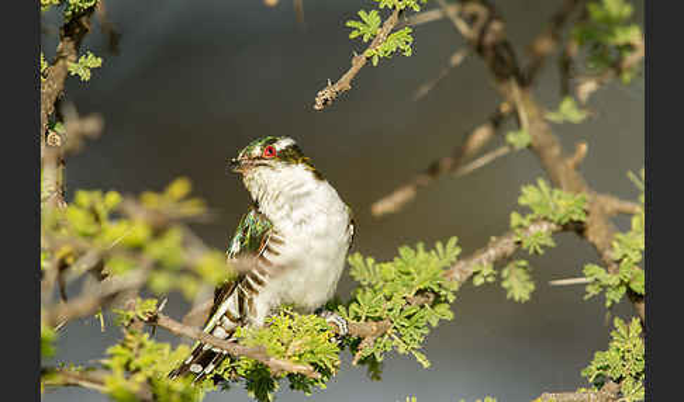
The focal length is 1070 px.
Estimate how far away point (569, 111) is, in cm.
61.4
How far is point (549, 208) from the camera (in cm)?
64.7
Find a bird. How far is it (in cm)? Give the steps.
Pixel: (276, 246)
Endpoints: (194, 381), (310, 159)
Apparent size = sqrt((310 - 194)^2 + (381 - 159)^2) = 250 px
True size ≈ 16.0 cm
Depth = focal length * true size / apparent size = 1070 * 16.0 / 250 = 68.5 cm
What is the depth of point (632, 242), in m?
0.612
